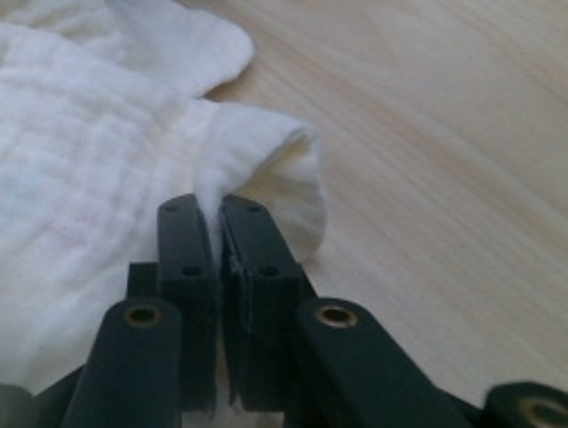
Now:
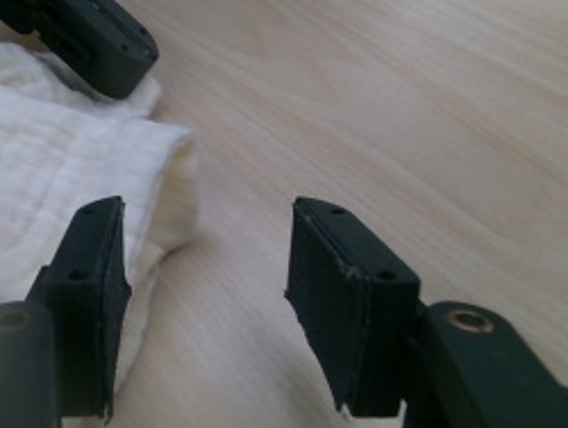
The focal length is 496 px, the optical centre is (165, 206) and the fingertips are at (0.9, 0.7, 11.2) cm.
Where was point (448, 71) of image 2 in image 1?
[539, 29]
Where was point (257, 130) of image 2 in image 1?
[292, 95]
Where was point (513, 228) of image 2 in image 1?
out of view
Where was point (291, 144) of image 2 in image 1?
[335, 115]
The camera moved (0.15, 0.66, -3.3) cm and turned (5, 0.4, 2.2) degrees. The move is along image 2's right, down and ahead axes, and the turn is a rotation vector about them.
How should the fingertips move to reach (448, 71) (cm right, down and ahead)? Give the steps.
In image 1: (539, 29)
Lens distortion: small
Corrected for the turn = (539, 29) rotated by (-5, -0.4, -2.2) degrees = (517, 64)
Parallax in x = 517 - 448 = 69 px
Pixels from centre = 517 - 165 = 352 px
Depth = (focal length · move right - pixels from centre · move ahead) / parallax = (496 · 0.15 - 352 · (-3.3)) / 69 = (74.4 - (-1161.6)) / 69 = 1236 / 69 = 17.9 cm
Right of the camera ≈ 10.4 cm
Down from the camera ≈ -4.9 cm
From the fingertips = (right, down, depth) - fingertips = (10.4, -4.9, 17.9) - (0.9, 0.7, 11.2) = (9.5, -5.6, 6.7) cm
Would the fingertips close on that exact spot? no
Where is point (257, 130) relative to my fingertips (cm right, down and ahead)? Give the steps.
In image 1: (292, 95)
Lens distortion: small
Corrected for the turn = (292, 95) rotated by (-5, -0.4, -2.2) degrees = (283, 135)
Parallax in x = 283 - 257 = 26 px
Pixels from centre = 283 - 165 = 118 px
Depth = (focal length · move right - pixels from centre · move ahead) / parallax = (496 · 0.15 - 118 · (-3.3)) / 26 = (74.4 - (-389.4)) / 26 = 463.8 / 26 = 17.8 cm
Right of the camera = (x - centre x) · depth / focal length = (257 - 165) · 17.8 / 496 = 3.3 cm
Down from the camera = (y - centre y) · depth / focal length = (130 - 206) · 17.8 / 496 = -2.7 cm
From the fingertips = (right, down, depth) - fingertips = (3.3, -2.7, 17.8) - (0.9, 0.7, 11.2) = (2.4, -3.4, 6.6) cm
Would the fingertips close on that exact spot? no
